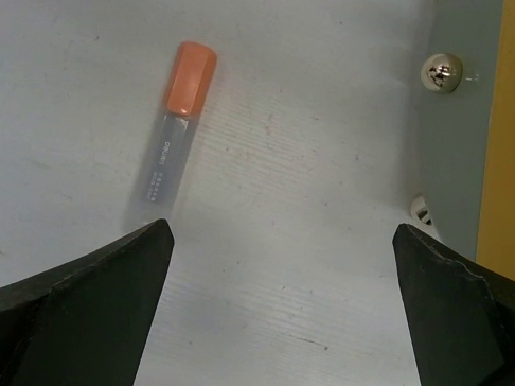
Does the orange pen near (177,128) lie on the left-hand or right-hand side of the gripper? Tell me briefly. I'm going with left.
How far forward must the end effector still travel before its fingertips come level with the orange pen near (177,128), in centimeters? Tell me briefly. Close to 10.9cm.
